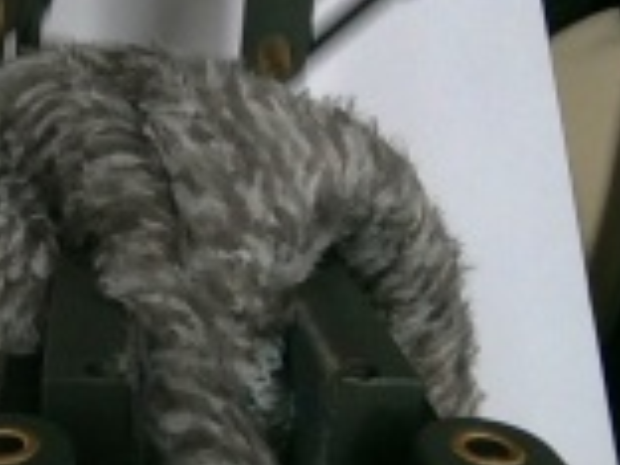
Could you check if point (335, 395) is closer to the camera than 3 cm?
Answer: Nope.
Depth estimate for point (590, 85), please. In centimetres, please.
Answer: 33.7 cm.
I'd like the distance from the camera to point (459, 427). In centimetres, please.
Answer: 7.7 cm.
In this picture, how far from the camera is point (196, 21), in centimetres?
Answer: 20.5 cm.
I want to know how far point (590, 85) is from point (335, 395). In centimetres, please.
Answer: 28.6 cm.
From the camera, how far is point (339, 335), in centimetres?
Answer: 8.1 cm.
